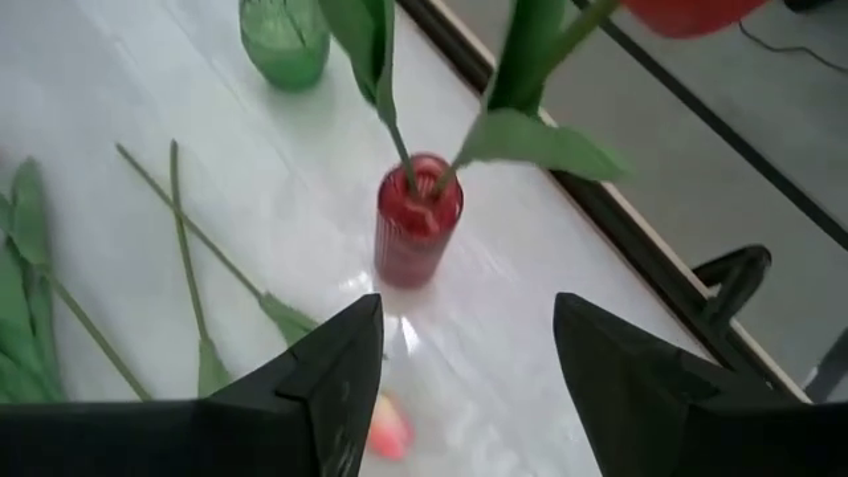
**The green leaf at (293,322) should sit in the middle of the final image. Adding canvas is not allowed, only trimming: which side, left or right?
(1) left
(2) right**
2

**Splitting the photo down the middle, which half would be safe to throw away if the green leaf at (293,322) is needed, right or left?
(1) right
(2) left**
1

